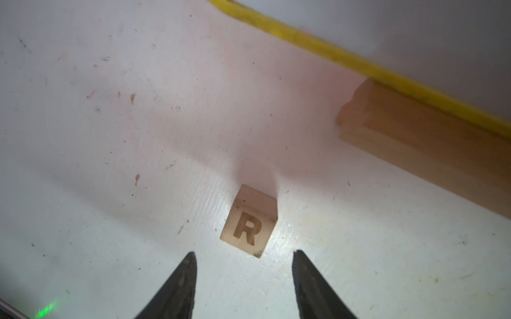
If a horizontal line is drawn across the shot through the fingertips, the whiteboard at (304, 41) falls above it.
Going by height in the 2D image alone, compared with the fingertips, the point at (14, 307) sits lower.
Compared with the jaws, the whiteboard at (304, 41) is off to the right.
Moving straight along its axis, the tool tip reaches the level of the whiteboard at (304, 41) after 7.2cm.
